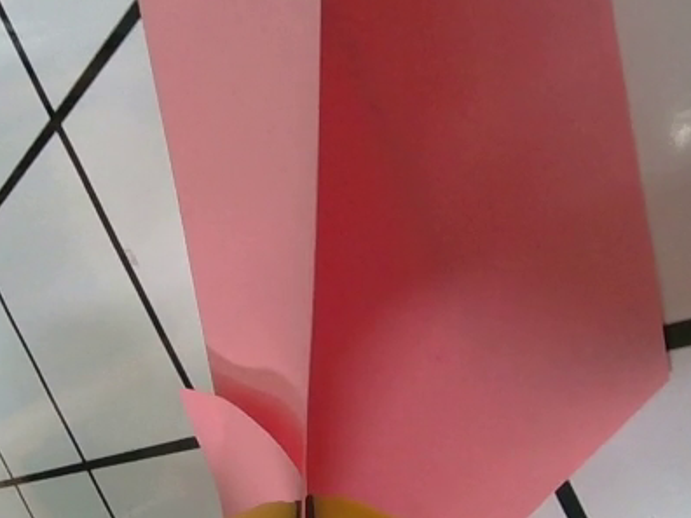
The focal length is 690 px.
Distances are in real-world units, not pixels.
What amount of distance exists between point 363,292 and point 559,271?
0.126 ft

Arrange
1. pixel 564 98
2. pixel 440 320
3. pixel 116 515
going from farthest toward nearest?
pixel 116 515, pixel 440 320, pixel 564 98

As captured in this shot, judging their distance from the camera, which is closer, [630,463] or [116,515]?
[630,463]

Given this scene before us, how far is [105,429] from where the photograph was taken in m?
0.239

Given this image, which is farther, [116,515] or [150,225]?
[116,515]

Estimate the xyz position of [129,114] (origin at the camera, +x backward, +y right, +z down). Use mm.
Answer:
(-166, -53, -35)

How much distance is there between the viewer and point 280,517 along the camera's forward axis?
3.21 inches

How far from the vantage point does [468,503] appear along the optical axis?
0.436 feet

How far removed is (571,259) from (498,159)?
0.018 metres

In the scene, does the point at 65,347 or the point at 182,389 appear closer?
the point at 182,389

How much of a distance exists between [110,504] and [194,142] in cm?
17.2

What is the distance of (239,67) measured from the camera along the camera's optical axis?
0.445ft

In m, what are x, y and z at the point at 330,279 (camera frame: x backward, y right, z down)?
(-0.137, -0.003, 0.004)

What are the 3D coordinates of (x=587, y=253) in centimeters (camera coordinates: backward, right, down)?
(-10.3, 3.5, -0.1)

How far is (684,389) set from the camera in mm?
104

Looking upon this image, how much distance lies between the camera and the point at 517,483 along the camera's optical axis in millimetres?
125

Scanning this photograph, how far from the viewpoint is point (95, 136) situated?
0.588 ft

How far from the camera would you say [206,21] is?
0.452 ft

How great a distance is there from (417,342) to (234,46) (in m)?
0.067

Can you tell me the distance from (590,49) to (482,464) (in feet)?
0.241

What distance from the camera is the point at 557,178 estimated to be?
0.102 m

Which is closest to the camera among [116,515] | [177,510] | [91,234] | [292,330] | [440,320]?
[440,320]

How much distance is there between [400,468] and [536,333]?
4.5 centimetres
